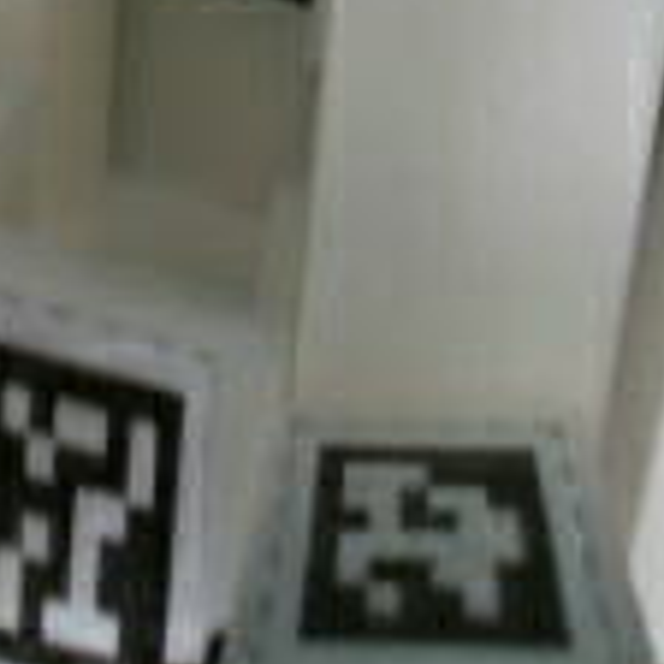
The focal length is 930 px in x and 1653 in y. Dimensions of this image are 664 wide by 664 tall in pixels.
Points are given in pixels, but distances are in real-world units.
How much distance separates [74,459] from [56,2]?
0.236 ft

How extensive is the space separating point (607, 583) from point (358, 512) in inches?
0.75

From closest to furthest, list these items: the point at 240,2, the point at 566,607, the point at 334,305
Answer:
the point at 566,607, the point at 334,305, the point at 240,2

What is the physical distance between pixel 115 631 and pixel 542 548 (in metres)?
0.046

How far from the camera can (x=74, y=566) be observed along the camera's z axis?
0.095 m

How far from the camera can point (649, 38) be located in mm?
82

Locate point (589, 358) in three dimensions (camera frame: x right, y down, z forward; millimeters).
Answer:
(24, 1, 88)

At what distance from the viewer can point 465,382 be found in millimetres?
89

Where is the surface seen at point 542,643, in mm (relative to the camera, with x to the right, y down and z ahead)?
(14, 12, 64)

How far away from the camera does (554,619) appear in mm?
66

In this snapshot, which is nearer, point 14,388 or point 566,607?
point 566,607

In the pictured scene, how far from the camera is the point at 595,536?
2.82 inches

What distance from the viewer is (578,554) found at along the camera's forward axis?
0.230 feet

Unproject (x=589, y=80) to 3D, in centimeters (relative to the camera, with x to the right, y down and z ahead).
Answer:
(2.3, -1.3, 8.3)

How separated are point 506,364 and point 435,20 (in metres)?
0.020

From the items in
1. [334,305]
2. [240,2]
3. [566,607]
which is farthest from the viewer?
[240,2]

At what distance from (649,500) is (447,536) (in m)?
0.108

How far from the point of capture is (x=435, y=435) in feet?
0.290

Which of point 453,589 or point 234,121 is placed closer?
point 453,589

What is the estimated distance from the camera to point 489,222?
0.086m

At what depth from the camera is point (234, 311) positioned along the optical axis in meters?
0.092

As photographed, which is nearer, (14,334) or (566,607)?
(566,607)
